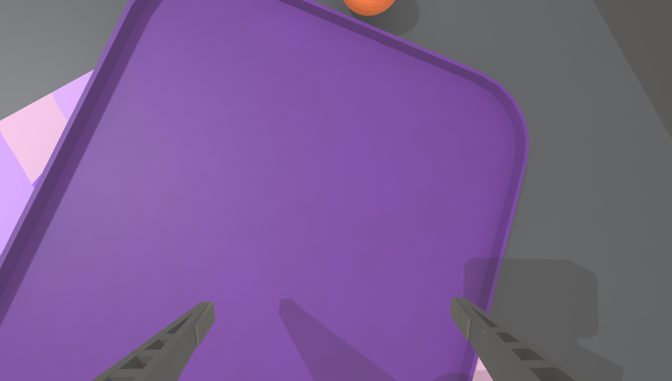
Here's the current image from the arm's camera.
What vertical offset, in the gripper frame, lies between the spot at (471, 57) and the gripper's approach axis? up: 12.5 cm
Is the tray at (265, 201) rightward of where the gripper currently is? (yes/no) no
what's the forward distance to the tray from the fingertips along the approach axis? 5.7 cm
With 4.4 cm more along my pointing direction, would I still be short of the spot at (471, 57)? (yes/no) yes
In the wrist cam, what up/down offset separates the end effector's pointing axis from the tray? up: 3.4 cm
